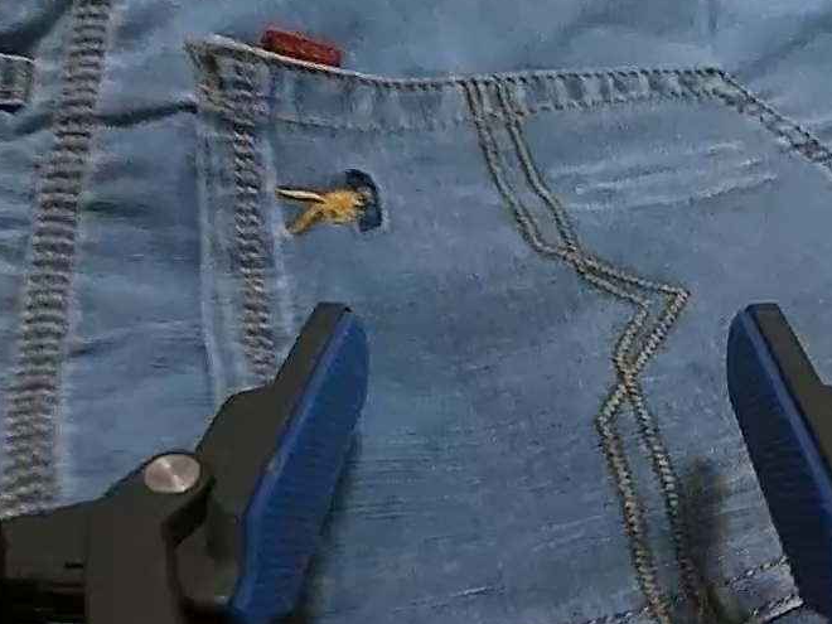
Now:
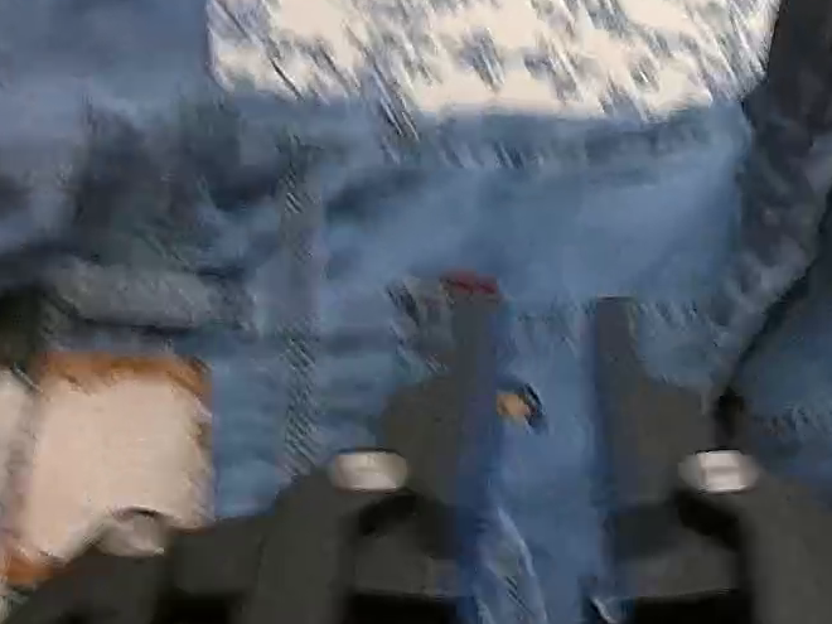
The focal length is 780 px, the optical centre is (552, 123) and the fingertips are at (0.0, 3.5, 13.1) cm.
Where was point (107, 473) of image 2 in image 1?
out of view
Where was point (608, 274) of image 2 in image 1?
[500, 40]
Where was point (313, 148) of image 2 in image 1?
out of view
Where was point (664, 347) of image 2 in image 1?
[561, 130]
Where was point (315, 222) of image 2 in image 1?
out of view
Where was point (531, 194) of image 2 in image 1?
out of view
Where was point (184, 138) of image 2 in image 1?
out of view
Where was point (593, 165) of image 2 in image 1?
out of view
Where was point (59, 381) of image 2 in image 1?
out of view
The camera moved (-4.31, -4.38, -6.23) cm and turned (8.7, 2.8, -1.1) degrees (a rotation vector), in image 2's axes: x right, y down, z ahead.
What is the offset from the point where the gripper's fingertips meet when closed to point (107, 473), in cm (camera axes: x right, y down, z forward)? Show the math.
In image 1: out of view, so can't triangulate
Depth by eye ~ 15.7 cm
Right of the camera ~ -11.1 cm
Down from the camera ~ 8.8 cm
From the fingertips = (right, down, depth) - fingertips = (-11.1, 8.8, 15.7) - (0.0, 3.5, 13.1) = (-11.1, 5.3, 2.6) cm
Would the fingertips close on that exact spot? no
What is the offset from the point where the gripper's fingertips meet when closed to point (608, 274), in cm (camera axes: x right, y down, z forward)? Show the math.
In image 1: (500, 40)
Lens distortion: small
Without the rotation = (500, 40) rotated by (-8.7, -2.8, 1.1) degrees = (462, 157)
Disparity in x = 462 - 608 = -146 px
Pixels from centre = 462 - 552 = -90 px
Depth = (focal length * move right - pixels from centre * move ahead) / disparity = (780 * (-4.31) - (-90) * (-6.23)) / (-146) = (-3361.8 - 560.7) / (-146) = -3922.5 / (-146) = 26.9 cm
Right of the camera = (x - centre x) * depth / focal length = (608 - 552) * 26.9 / 780 = 1.9 cm
Down from the camera = (y - centre y) * depth / focal length = (274 - 123) * 26.9 / 780 = 5.2 cm
From the fingertips = (right, down, depth) - fingertips = (1.9, 5.2, 26.9) - (0.0, 3.5, 13.1) = (1.9, 1.7, 13.8) cm
Would the fingertips close on that exact spot? no
